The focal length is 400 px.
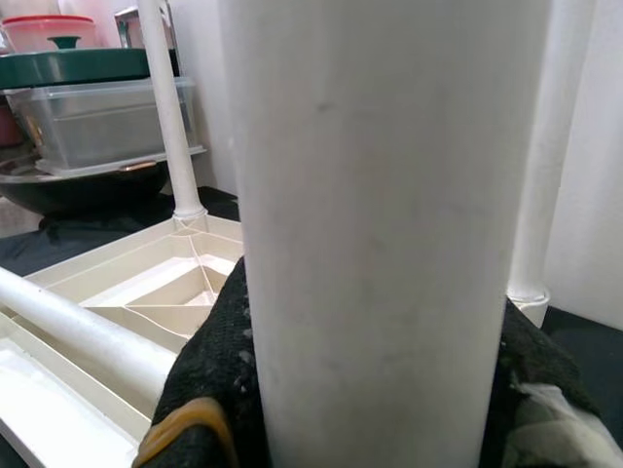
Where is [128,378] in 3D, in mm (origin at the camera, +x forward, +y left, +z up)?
(262, 129, -99)

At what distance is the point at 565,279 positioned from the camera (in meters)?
0.391

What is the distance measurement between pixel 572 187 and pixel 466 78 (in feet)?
1.250

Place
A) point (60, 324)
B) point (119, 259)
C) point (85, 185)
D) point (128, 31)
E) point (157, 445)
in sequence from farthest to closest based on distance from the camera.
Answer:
point (128, 31) > point (85, 185) > point (119, 259) > point (60, 324) > point (157, 445)

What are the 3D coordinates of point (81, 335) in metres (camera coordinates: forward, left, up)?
(0.293, 0.180, -0.078)

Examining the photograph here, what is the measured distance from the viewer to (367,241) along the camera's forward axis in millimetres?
56

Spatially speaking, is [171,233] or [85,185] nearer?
[171,233]

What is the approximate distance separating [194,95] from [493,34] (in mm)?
787

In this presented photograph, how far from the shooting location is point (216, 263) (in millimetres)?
466

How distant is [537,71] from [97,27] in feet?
3.834

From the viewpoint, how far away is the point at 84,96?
0.637 metres

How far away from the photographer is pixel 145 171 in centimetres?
70.6

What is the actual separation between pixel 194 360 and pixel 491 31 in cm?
6.2

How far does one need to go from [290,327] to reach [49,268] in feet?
1.573

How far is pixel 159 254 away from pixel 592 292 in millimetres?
483

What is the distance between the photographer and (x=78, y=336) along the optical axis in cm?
29.4

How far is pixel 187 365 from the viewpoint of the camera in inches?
2.40

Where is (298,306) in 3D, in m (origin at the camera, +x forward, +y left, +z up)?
(0.060, 0.003, -0.011)

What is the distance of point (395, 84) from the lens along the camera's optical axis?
0.049 meters

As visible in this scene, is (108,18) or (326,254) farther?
(108,18)

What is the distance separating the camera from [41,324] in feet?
1.049

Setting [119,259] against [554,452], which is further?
[119,259]

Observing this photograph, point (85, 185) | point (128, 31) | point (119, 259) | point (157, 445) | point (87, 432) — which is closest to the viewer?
point (157, 445)
